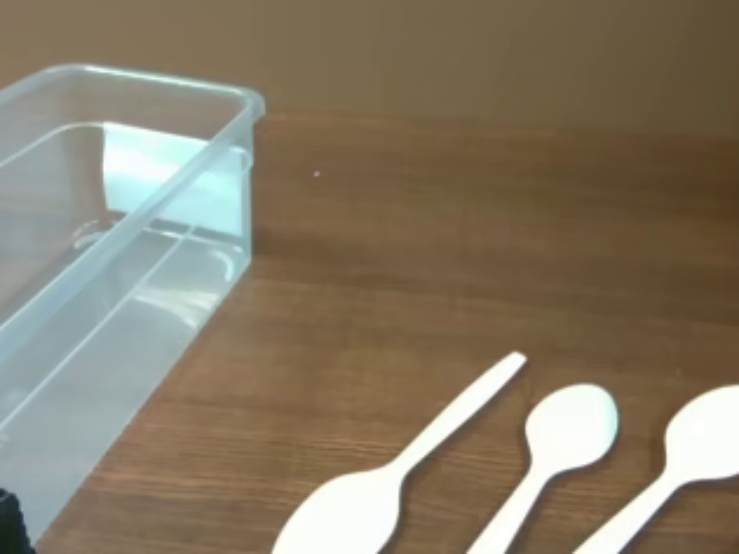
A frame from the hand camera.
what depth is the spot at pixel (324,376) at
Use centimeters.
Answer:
~37.3 centimeters
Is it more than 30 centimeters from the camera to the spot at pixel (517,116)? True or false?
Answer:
true
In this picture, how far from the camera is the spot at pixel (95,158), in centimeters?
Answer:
~45.1 centimeters
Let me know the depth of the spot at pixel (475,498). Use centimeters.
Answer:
~31.6 centimeters
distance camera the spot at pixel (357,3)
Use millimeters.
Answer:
~577 millimeters
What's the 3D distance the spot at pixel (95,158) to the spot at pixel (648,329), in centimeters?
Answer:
~33.1 centimeters
